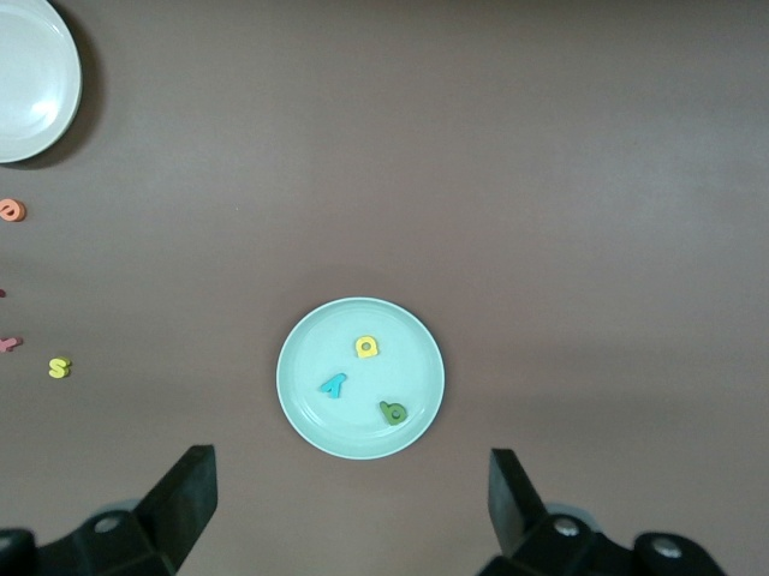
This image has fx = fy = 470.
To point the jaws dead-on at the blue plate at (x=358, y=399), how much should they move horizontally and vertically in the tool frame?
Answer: The gripper should go 2.1 cm left and 12.1 cm down.
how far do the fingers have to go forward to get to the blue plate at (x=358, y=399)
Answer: 39.8 cm or so.
